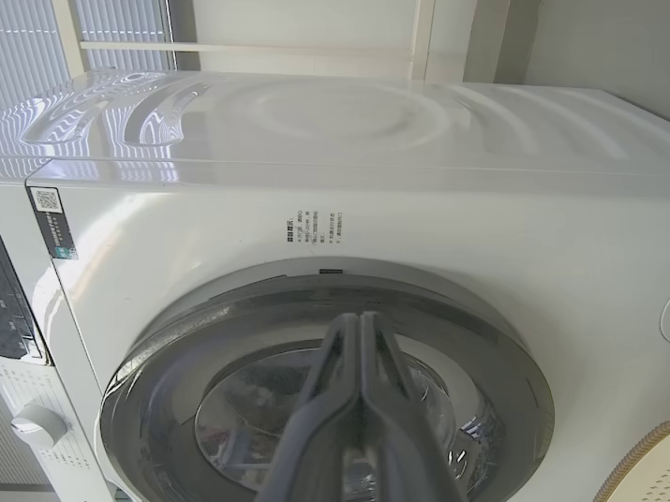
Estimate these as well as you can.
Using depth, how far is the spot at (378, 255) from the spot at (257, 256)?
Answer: Roughly 9.8 centimeters
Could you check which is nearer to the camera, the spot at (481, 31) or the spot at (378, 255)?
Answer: The spot at (378, 255)
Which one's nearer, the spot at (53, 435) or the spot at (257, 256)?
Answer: The spot at (257, 256)
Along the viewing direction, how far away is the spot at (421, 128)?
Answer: Roughly 45.5 centimeters
